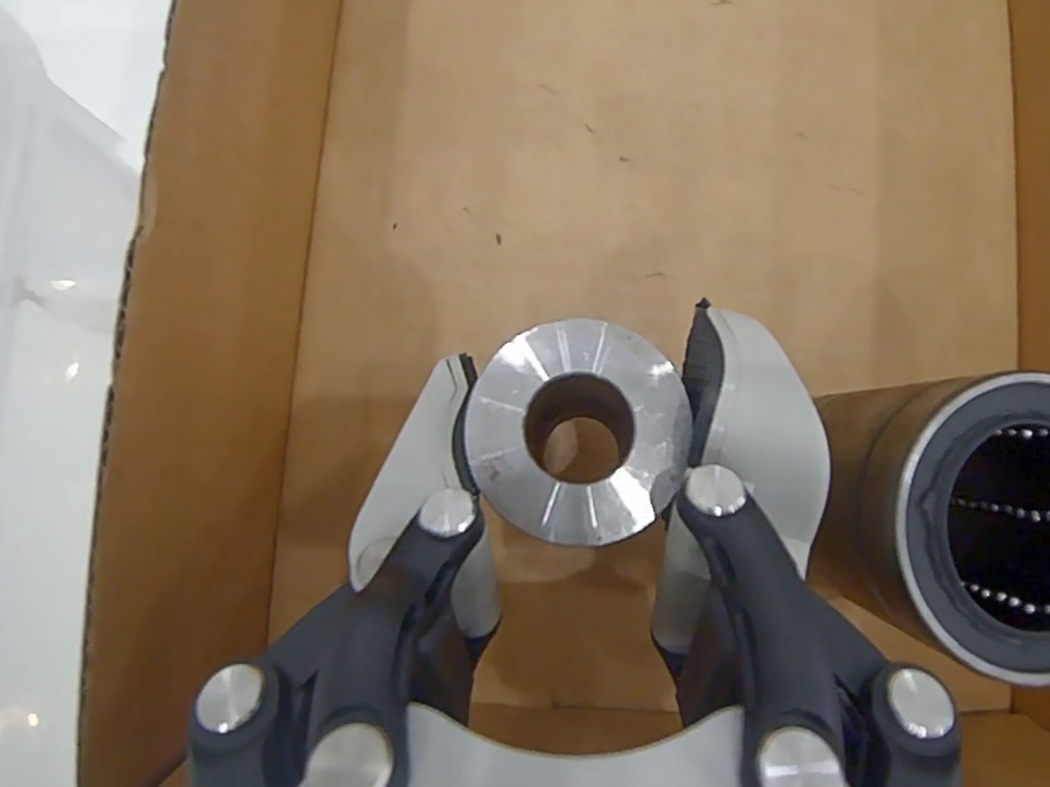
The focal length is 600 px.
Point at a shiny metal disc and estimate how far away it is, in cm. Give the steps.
Location: (548, 375)
Opposite edges: (577, 319), (577, 545)
Apparent span = 545 - 319 = 226 px
Physical span ~ 4.1 cm
Distance = focal length * physical span / apparent span = 600 * 4.1 / 226 = 10.9 cm
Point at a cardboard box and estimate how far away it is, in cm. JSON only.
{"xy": [927, 67], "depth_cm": 17.6}
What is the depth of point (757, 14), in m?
0.17
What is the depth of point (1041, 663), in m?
0.09
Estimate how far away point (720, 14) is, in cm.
17.4
